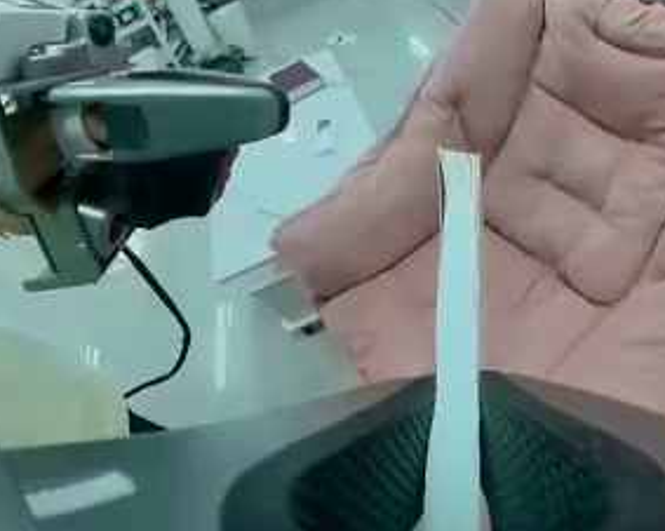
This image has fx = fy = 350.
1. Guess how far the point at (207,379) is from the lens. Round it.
about 132 centimeters
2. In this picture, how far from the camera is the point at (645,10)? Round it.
about 29 centimeters
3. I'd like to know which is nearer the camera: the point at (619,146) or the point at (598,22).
the point at (598,22)
